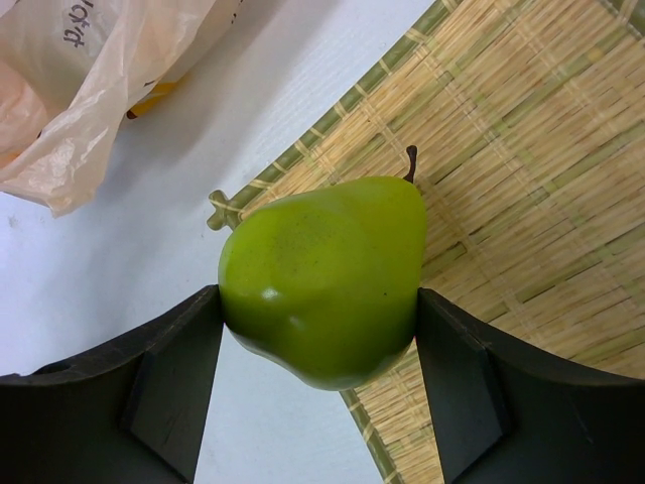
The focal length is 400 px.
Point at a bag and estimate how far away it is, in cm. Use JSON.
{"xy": [91, 82], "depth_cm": 20.1}
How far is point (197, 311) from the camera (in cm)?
11.7
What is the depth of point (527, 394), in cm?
6.6
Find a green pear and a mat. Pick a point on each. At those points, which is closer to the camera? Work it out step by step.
Green pear: at (323, 277), depth ≈ 11.7 cm
Mat: at (523, 152), depth ≈ 16.8 cm
Depths: 11.7 < 16.8
Closer to the camera: green pear
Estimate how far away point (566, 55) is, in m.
0.156
